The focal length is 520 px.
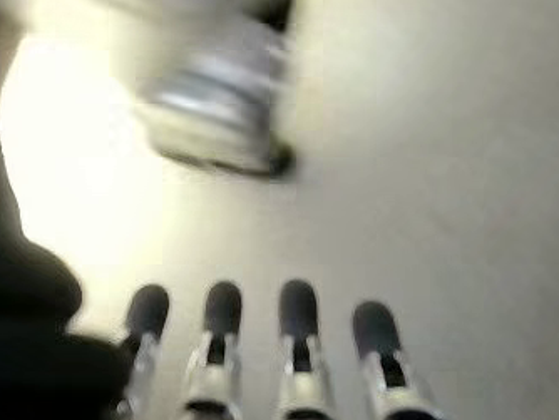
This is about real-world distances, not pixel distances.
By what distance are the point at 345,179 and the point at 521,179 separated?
189 millimetres

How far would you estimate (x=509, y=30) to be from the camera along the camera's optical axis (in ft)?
1.992

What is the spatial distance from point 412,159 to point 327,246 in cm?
13.6

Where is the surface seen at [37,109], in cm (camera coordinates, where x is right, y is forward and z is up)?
(-26.7, 55.9, 11.1)

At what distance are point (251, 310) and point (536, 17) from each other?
0.449m

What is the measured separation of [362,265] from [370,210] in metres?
0.064

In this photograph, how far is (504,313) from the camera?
2.009 ft

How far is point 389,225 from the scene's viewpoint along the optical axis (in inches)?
23.88

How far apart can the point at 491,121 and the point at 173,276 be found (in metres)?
0.396

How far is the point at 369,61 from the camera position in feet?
1.957

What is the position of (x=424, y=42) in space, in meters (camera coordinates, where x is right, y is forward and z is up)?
(0.158, 0.600, 0.186)

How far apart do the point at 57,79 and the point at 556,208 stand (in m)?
0.564

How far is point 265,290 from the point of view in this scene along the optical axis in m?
0.602

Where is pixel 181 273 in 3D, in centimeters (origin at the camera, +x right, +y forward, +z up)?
(-11.4, 59.6, -7.3)

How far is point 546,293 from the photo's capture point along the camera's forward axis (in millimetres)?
612

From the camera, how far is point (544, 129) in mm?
611

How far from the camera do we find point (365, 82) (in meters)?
0.598

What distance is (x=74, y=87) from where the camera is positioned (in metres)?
0.564
